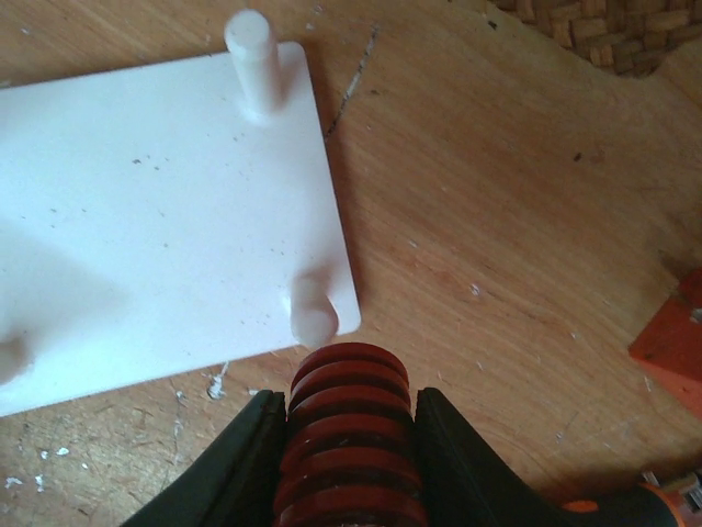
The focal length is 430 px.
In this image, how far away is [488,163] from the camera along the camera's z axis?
19.8 centimetres

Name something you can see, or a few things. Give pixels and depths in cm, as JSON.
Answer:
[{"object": "white peg plate", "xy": [144, 220], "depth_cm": 16.6}, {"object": "red spring", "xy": [349, 384], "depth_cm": 9.0}]

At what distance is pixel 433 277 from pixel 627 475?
152 mm

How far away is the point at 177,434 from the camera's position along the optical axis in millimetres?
189

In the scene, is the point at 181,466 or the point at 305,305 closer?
the point at 305,305

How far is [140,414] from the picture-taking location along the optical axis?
0.610ft

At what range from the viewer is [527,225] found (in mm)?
203

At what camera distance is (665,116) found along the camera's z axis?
8.20 inches

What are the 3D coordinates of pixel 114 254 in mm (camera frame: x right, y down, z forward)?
(-91, -3, 165)

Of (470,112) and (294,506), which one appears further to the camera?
(470,112)

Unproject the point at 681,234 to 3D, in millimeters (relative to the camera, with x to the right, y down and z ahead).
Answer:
(170, -14, 215)

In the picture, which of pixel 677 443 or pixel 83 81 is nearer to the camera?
pixel 83 81

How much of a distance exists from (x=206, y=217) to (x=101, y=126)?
5.1 cm

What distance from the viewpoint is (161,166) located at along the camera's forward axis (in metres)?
0.165

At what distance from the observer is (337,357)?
9.7 cm

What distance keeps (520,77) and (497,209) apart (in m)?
0.062

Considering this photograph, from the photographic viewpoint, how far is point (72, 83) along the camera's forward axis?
15.8 centimetres

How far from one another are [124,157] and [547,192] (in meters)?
0.187
